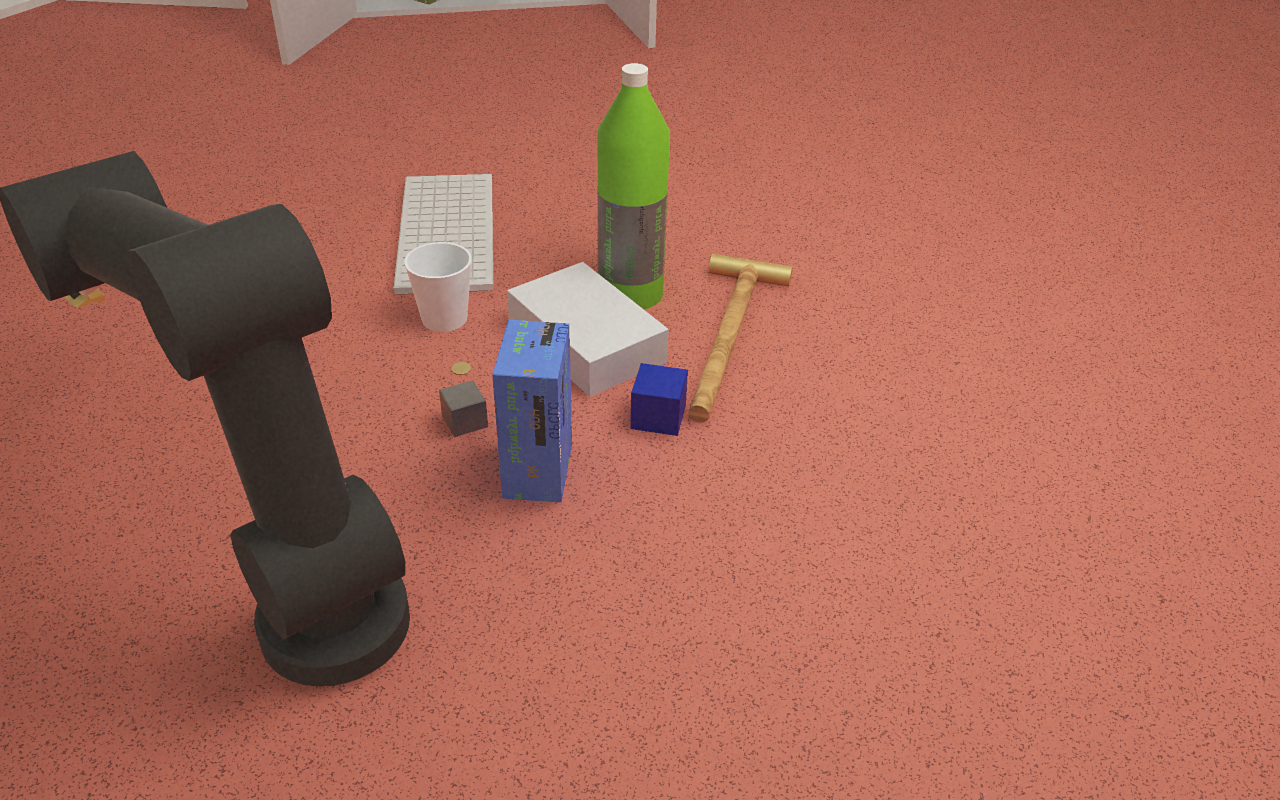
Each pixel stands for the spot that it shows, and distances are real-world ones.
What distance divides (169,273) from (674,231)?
36.05 inches

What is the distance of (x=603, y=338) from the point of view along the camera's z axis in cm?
131.3

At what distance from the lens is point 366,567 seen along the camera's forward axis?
0.950 m

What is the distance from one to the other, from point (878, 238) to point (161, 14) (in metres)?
1.519

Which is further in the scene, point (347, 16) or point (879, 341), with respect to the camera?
point (347, 16)

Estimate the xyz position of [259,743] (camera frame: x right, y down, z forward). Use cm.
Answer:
(-32.4, 29.3, 94.4)

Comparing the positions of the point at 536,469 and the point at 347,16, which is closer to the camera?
the point at 536,469

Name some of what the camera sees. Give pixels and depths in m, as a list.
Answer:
- keyboard [449,221]: 1.579 m

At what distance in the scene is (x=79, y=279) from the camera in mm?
963

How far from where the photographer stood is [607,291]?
1.389 m

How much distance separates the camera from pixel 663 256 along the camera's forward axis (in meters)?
1.429

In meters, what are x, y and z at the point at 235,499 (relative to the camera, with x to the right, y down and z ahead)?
(-0.426, 0.105, 1.167)

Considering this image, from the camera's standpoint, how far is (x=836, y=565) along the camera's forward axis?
43.87 inches

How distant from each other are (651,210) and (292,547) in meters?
0.641

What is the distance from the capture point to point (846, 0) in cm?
234.0

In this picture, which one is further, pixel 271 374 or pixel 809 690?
pixel 809 690

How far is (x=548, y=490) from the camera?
1163 mm

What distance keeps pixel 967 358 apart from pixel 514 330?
0.597 metres
